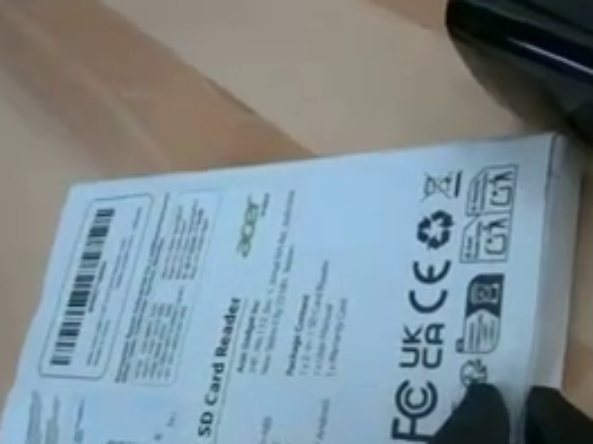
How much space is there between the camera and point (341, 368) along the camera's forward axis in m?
0.12

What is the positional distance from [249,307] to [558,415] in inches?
2.66

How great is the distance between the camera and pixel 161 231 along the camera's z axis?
164mm

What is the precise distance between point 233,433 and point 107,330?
4.4cm

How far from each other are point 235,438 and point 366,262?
0.126ft

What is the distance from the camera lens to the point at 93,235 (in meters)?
0.18

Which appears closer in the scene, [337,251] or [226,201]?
[337,251]

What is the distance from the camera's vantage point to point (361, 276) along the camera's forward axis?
12.7 cm

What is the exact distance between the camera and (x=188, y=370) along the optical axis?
143 millimetres

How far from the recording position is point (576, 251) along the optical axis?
0.374 ft

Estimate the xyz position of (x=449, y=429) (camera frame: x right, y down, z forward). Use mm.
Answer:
(18, 25, 85)

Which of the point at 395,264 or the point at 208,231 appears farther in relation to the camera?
the point at 208,231

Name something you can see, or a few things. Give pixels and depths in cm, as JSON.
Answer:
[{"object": "white printed card", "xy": [271, 336], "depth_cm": 13.4}]

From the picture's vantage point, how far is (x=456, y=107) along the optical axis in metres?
0.15

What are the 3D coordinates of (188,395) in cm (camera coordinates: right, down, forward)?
(-2.0, 3.2, 14.1)

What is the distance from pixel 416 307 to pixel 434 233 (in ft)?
0.04

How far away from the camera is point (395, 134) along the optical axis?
15.2cm
